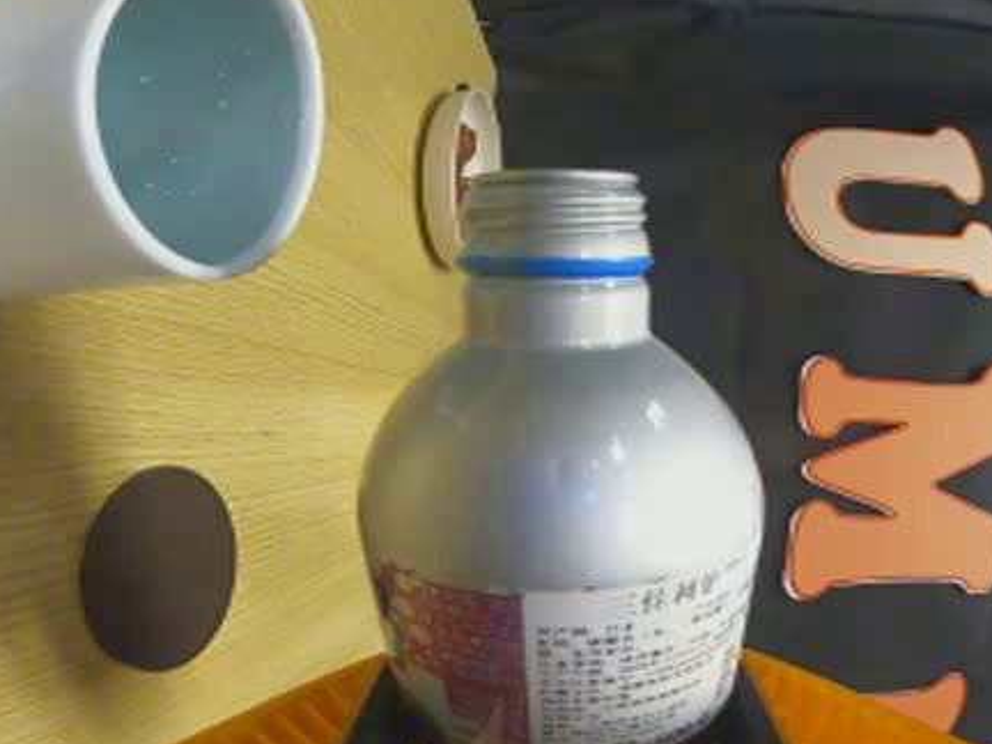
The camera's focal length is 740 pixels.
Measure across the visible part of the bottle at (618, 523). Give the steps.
True span ≈ 6.2 cm
Edges: (361, 523), (761, 523)
Span in the image = 761 - 361 = 400 px
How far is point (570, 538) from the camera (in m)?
0.097
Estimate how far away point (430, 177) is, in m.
0.612
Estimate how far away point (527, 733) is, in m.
0.107
